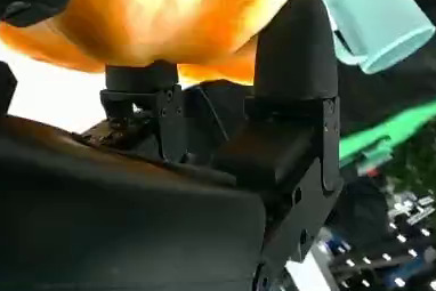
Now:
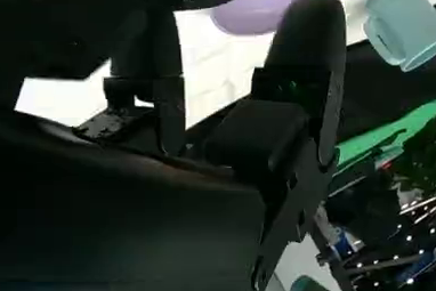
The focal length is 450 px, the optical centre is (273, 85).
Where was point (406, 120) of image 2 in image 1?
[390, 126]
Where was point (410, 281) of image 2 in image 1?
[400, 283]
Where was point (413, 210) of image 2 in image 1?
[408, 211]
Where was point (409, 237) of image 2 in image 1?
[403, 239]
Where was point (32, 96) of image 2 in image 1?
out of view
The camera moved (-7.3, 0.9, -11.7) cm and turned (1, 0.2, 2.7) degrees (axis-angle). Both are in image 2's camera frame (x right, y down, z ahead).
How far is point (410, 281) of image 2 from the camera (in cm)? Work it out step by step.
Same point in image 1: (400, 283)
Lens distortion: small
Without the rotation = (400, 283) rotated by (-1, -0.2, -2.7) degrees = (409, 286)
Parallax in y = 286 - 281 = 5 px, too small to triangulate
Estimated depth ≈ 487.4 cm
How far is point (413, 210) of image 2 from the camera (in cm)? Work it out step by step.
Same point in image 1: (408, 211)
Lens distortion: small
Without the rotation = (408, 211) rotated by (-1, -0.2, -2.7) degrees = (413, 213)
Parallax in y = 213 - 210 = 3 px, too small to triangulate
Estimated depth ≈ 442.7 cm
